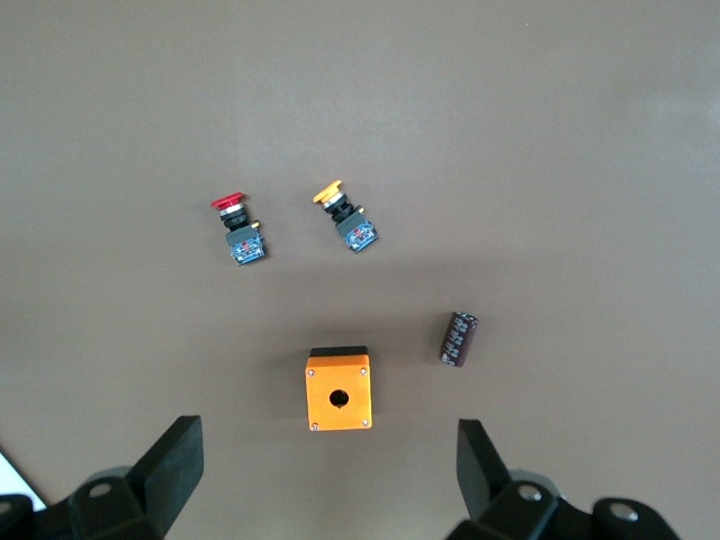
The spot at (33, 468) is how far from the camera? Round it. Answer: About 57 centimetres.
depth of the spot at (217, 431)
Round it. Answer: Roughly 56 centimetres from the viewpoint.
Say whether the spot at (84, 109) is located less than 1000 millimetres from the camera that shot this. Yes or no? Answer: yes
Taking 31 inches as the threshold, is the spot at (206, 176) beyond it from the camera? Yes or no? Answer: no
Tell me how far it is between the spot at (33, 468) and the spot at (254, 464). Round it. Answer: roughly 29 centimetres
